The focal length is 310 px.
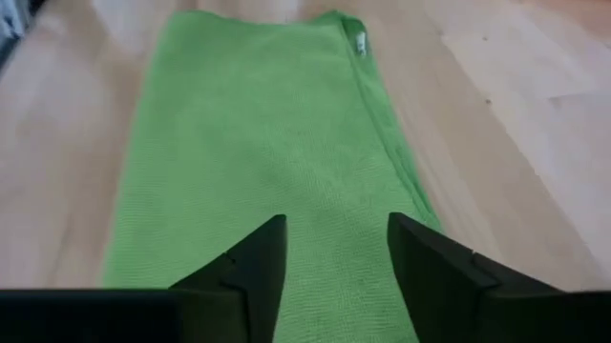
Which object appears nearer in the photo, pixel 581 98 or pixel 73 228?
pixel 73 228

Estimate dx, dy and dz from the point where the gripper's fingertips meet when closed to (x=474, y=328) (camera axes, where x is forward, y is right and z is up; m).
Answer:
(-0.049, 0.022, -0.012)

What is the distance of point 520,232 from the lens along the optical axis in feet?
0.589

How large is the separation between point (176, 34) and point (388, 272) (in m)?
0.304

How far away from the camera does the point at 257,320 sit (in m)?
0.068

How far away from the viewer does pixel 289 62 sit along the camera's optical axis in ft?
0.917

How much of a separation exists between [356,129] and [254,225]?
10.3cm

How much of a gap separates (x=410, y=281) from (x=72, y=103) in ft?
1.003

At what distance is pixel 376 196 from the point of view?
19.7 centimetres

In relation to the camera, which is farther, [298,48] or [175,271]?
[298,48]

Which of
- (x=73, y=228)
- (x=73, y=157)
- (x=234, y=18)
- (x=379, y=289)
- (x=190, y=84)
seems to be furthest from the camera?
(x=234, y=18)

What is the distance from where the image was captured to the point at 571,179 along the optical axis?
0.197m

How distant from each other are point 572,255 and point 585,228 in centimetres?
2.2

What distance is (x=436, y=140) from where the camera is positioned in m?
0.221

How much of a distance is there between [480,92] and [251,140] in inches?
7.29

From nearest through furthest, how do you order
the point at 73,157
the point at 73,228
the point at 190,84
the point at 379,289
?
the point at 379,289, the point at 73,228, the point at 73,157, the point at 190,84

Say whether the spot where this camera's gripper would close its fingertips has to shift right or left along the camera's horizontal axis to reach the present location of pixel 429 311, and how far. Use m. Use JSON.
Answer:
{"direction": "right", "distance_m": 0.020}

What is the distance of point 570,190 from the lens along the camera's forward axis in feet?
0.634

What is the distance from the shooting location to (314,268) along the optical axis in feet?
0.570

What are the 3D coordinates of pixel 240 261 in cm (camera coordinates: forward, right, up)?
(6.9, -1.5, -2.0)

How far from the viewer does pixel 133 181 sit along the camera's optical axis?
214 mm

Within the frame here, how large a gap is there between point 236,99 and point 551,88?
255 mm

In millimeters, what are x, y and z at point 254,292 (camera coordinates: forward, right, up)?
(65, -11, -25)

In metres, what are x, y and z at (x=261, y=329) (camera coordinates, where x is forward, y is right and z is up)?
(0.072, -0.011, -0.036)

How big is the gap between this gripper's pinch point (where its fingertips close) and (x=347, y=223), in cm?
8.1

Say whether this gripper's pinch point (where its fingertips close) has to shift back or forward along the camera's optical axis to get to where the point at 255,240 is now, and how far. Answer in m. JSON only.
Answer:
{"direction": "back", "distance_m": 0.028}

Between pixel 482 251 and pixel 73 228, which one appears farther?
pixel 73 228
